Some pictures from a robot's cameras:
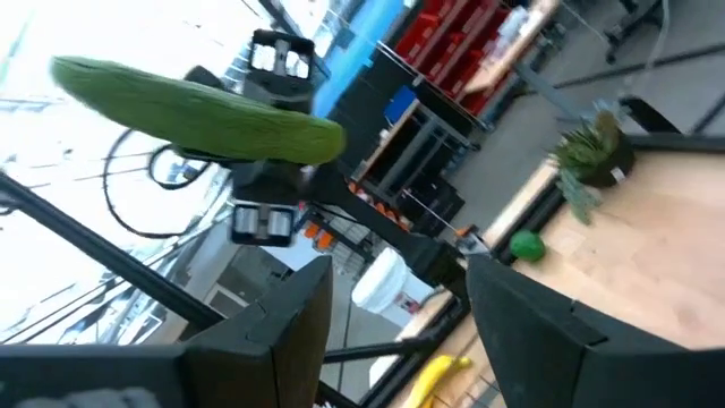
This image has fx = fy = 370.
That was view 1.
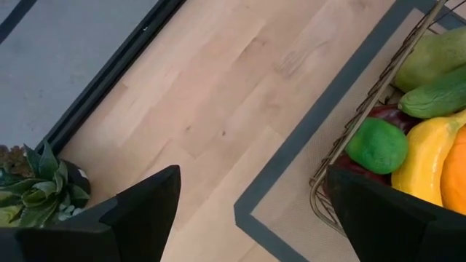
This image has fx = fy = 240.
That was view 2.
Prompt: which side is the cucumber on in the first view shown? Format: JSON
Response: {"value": "left"}

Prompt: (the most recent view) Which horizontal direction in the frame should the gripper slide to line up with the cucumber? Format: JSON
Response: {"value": "right"}

